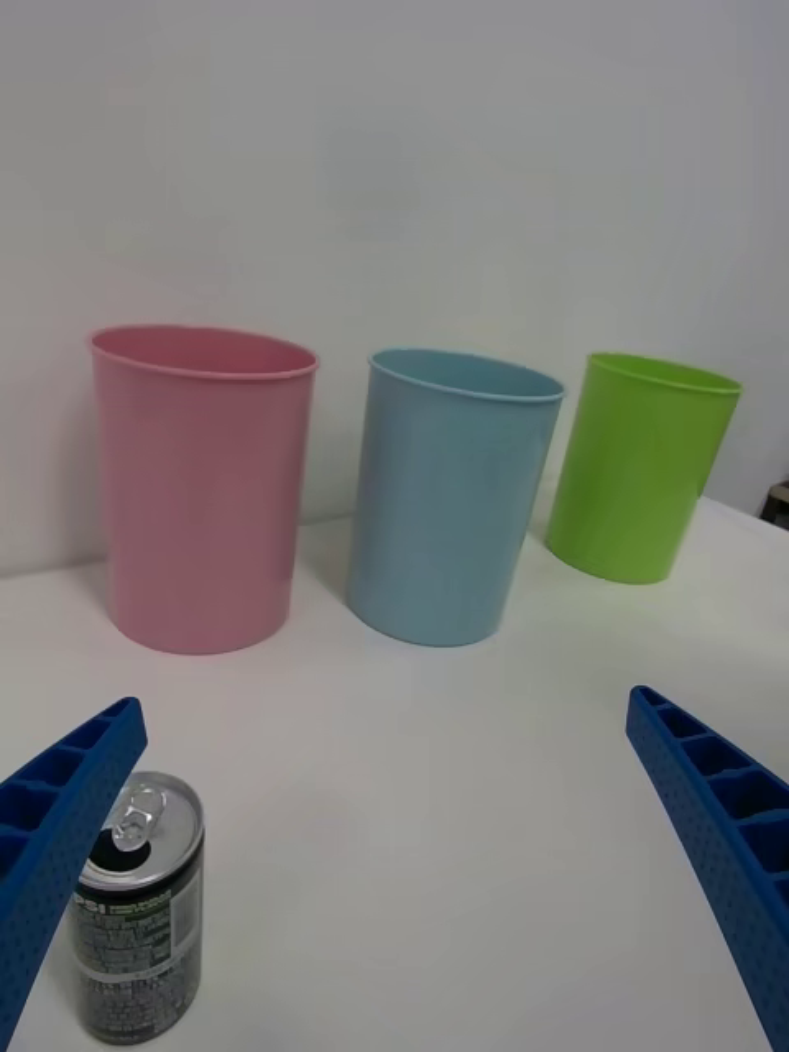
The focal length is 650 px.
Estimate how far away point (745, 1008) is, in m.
0.31
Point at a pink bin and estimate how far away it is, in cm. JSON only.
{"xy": [204, 462], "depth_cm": 43.4}
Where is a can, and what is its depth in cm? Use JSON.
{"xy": [135, 922], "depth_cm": 23.3}
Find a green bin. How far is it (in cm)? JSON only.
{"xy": [636, 457], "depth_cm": 66.2}
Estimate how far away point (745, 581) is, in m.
0.76
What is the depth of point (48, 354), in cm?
50.7
